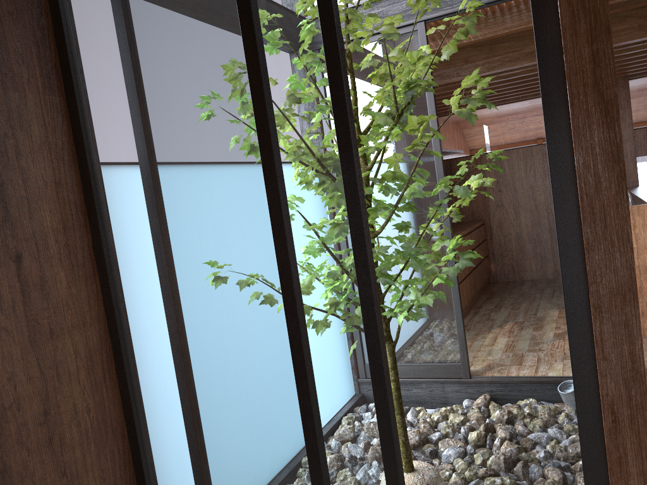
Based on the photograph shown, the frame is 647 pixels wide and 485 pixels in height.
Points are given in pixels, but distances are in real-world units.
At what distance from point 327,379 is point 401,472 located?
0.35m

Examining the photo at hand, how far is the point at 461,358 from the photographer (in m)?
3.62

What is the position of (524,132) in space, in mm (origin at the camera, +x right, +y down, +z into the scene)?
(2210, -1299, 6447)

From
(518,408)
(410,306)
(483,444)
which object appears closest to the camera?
(410,306)

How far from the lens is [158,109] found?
1782 mm

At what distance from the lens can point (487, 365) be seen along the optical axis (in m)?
3.84

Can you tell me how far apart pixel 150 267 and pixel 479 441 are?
6.78ft

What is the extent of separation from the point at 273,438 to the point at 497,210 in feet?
17.7

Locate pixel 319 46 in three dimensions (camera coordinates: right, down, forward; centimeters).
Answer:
(-4, -56, 159)

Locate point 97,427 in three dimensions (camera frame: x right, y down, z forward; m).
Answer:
(-0.80, 0.62, 1.90)

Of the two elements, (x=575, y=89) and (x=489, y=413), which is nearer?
(x=575, y=89)

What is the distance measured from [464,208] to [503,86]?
5.64ft

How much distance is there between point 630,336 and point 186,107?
138 centimetres

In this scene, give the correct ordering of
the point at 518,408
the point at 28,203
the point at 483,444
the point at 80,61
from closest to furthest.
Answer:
1. the point at 28,203
2. the point at 80,61
3. the point at 483,444
4. the point at 518,408

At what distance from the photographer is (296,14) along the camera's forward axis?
1.60 m

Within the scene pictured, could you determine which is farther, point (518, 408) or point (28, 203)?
point (518, 408)

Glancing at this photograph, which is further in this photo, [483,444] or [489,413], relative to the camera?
[489,413]

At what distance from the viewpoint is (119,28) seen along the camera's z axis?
1.80m

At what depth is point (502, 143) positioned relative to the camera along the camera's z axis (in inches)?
258

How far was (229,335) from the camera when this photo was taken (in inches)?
70.6

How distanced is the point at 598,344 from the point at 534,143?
5555 mm

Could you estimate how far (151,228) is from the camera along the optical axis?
186cm

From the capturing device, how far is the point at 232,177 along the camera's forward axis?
1.70 m
